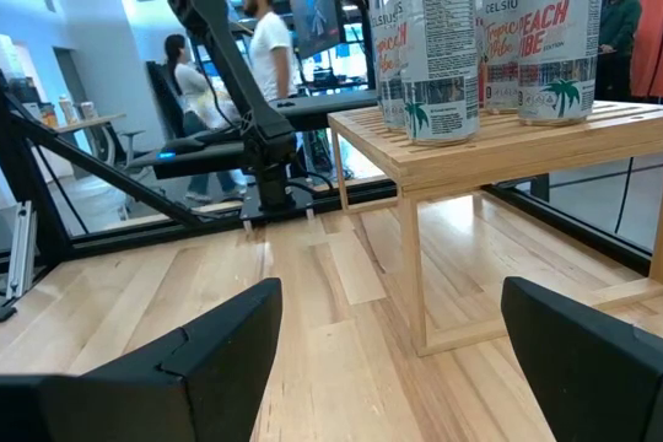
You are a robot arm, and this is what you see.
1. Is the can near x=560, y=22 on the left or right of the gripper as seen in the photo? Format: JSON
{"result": "right"}
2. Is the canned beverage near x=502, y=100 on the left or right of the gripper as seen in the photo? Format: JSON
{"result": "right"}
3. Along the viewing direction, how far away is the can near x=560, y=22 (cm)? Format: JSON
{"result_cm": 28.4}
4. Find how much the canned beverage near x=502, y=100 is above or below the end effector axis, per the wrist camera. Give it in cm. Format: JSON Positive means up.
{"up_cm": 3.2}
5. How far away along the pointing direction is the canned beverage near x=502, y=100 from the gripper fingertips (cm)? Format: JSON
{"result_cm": 31.4}
